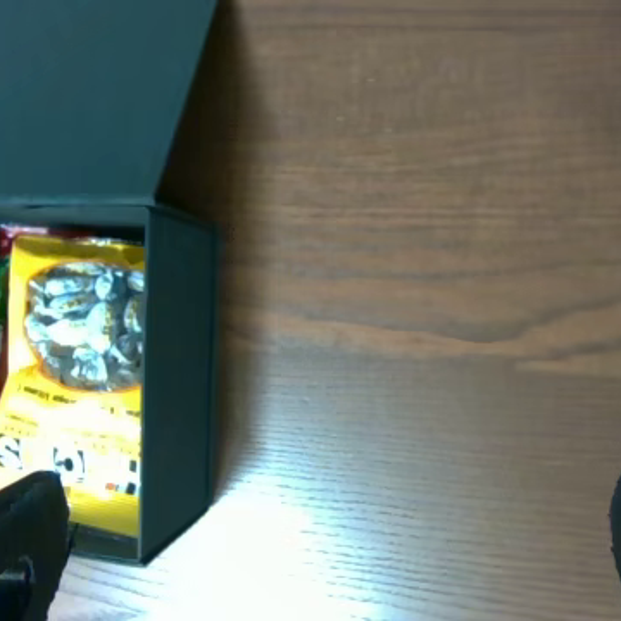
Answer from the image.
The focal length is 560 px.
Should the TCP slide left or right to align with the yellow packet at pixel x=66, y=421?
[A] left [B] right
A
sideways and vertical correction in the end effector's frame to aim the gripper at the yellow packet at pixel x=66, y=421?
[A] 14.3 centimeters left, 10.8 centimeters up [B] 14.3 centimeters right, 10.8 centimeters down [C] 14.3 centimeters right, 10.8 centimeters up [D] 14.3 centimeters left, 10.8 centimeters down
D
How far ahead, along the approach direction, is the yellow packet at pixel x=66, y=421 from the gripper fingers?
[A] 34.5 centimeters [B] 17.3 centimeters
B
